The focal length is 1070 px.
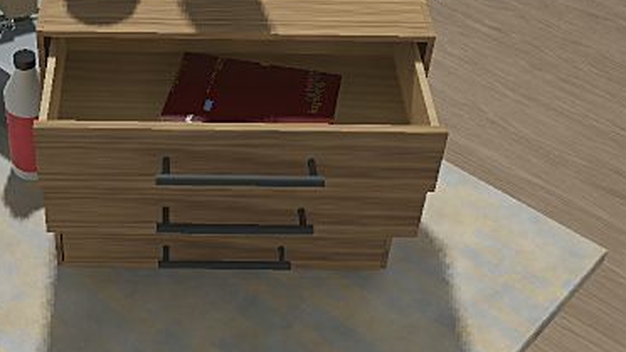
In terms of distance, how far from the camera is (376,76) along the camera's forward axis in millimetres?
1277

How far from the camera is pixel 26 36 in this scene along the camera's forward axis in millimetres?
1741

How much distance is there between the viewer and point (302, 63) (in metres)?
1.283

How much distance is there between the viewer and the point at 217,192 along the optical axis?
3.767 ft

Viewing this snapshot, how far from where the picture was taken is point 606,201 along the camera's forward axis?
260.5cm
